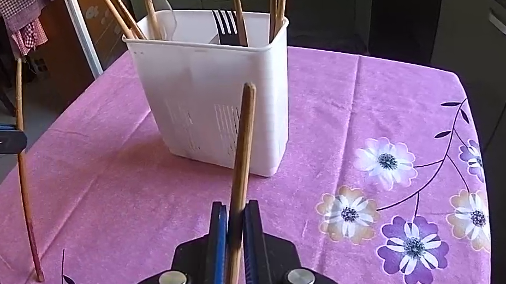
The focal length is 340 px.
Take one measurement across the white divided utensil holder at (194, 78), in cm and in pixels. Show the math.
Actual size ≈ 16.0 cm
Edges: (207, 10), (207, 162)
Size in pixels = 162 - 10 = 152 px
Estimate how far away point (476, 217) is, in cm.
26.7
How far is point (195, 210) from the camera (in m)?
0.335
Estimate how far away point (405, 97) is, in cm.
41.4
